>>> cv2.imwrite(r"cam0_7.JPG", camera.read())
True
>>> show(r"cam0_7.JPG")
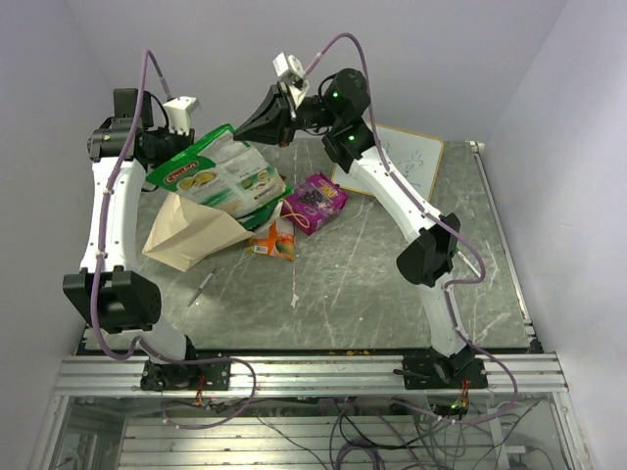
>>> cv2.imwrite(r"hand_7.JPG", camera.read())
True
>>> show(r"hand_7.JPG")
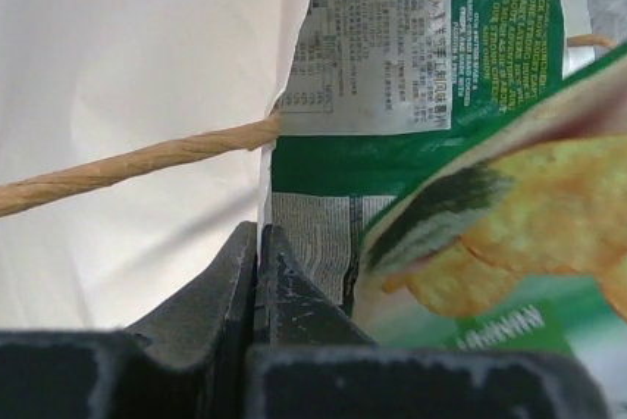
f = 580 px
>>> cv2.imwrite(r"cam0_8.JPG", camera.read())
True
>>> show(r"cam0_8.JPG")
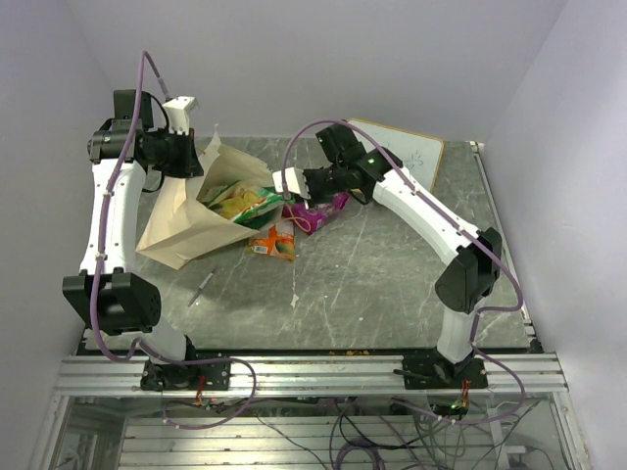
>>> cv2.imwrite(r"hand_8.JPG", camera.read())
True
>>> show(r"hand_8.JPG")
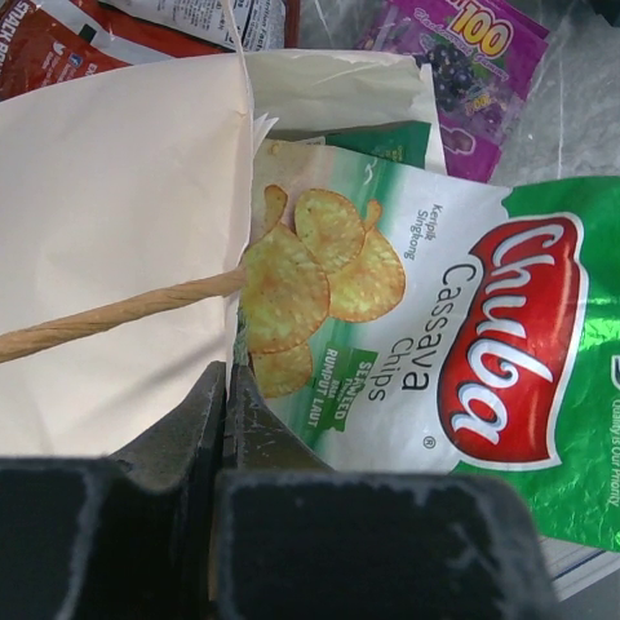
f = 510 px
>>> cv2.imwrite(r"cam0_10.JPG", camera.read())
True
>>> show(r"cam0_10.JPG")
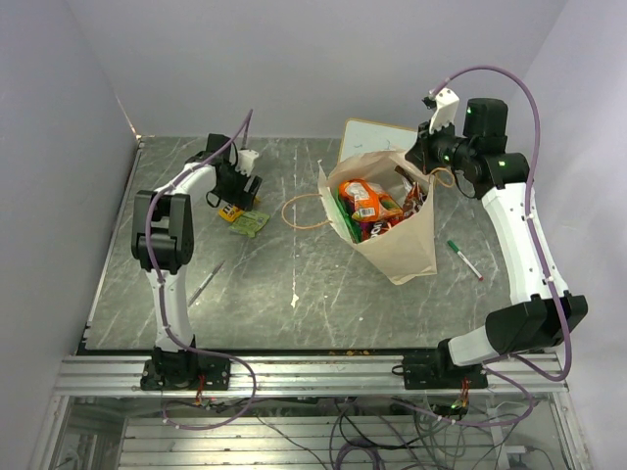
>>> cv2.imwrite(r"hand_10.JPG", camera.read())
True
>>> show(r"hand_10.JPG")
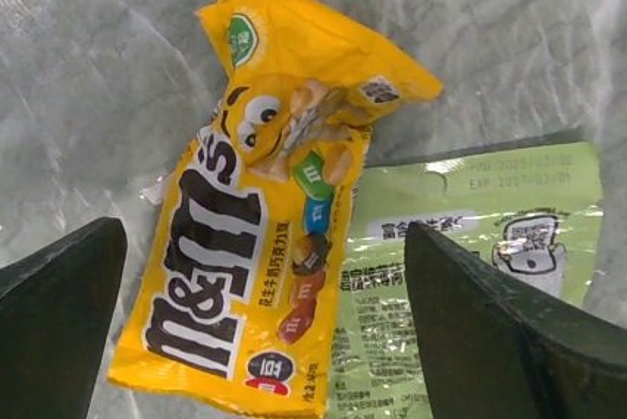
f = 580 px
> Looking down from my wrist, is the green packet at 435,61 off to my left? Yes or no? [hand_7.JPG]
No.
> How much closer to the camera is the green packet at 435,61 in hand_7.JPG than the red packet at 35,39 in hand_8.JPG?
9.4 cm.
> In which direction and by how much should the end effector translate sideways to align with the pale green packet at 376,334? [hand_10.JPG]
Right by 2.6 cm.
